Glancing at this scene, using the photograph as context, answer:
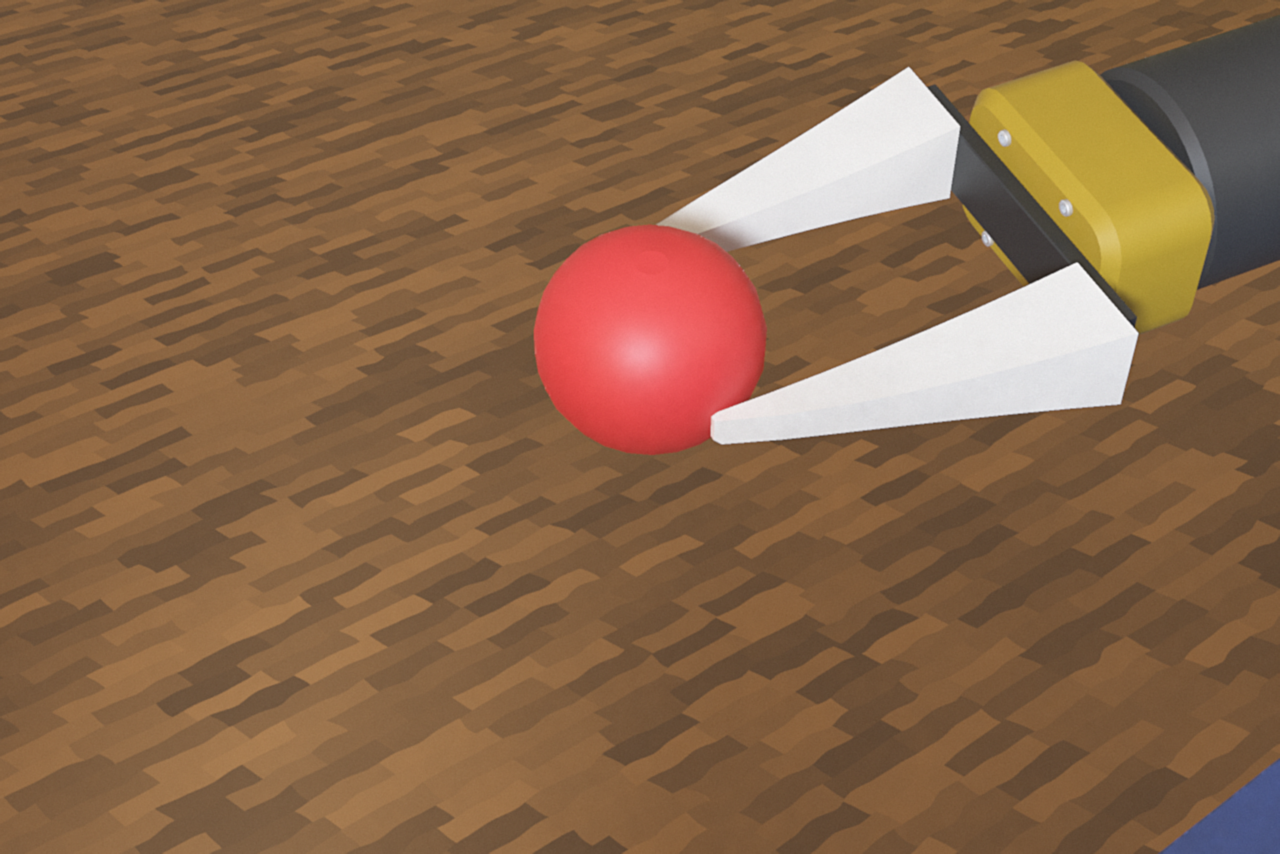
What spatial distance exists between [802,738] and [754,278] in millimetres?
886

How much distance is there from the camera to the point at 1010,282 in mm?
2541

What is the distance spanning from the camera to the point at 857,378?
0.62m

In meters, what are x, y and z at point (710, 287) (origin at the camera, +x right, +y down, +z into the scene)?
(0.019, -0.038, 0.612)

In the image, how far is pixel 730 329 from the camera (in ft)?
2.01

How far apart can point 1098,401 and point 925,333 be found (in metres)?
0.06

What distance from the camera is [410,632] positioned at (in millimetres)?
1940

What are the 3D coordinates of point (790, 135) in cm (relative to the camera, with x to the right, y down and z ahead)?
(20.1, -38.9, 296.5)

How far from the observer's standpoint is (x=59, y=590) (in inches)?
79.35

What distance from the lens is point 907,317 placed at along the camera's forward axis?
2.47 meters

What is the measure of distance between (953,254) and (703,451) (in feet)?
1.82

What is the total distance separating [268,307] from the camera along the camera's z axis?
253.4cm

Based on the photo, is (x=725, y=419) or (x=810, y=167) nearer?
(x=725, y=419)

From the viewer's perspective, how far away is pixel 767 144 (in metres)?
2.94

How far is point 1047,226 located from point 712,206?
10.0 cm

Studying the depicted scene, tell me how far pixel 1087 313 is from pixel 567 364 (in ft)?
0.49

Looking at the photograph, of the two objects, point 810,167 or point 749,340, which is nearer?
point 749,340

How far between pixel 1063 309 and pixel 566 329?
0.470ft

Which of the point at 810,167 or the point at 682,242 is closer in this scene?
the point at 682,242

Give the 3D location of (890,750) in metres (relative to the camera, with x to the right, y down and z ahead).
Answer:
(0.200, 0.259, 1.774)

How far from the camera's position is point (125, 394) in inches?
92.63
